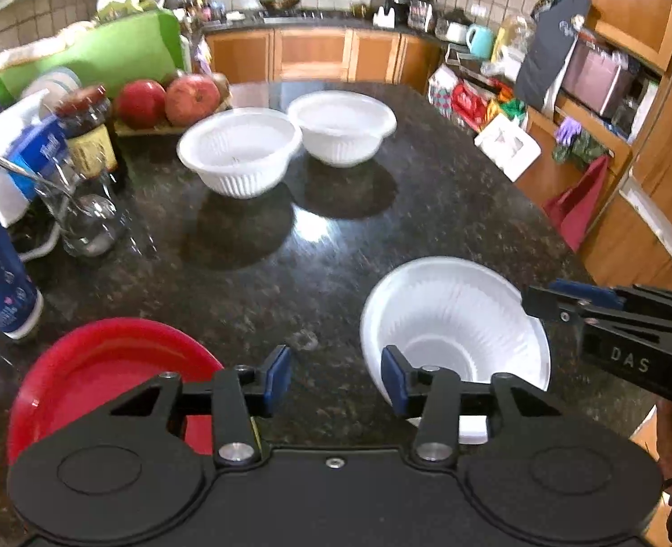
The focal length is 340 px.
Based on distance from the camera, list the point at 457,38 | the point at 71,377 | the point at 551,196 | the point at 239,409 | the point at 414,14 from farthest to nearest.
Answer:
the point at 414,14
the point at 457,38
the point at 551,196
the point at 71,377
the point at 239,409

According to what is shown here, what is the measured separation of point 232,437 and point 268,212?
289mm

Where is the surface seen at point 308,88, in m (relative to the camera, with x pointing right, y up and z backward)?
(-0.052, 0.349, -0.567)

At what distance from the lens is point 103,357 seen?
0.20 meters

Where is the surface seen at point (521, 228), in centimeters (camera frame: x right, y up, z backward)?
(22.5, 5.4, -36.1)

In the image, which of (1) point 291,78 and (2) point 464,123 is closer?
(2) point 464,123

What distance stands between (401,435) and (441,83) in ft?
8.55

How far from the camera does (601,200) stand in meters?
1.07

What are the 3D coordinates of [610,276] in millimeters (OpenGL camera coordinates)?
(1209, -12, -1114)

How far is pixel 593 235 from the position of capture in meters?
1.17

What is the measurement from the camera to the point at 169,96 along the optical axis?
1.218 feet

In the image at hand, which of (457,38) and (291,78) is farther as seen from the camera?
(291,78)

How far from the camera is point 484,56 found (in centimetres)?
169.9

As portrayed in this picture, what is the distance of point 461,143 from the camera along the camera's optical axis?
0.48 metres

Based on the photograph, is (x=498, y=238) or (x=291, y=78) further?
(x=291, y=78)

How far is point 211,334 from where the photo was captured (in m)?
0.24

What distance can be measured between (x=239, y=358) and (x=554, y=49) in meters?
1.68

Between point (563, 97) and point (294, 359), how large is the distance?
162.8 cm

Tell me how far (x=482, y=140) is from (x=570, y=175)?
1.589 feet

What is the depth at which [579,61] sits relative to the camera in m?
0.97

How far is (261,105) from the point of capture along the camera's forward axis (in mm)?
503

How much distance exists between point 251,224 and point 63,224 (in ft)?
0.66

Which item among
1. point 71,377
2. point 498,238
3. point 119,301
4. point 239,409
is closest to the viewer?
point 239,409
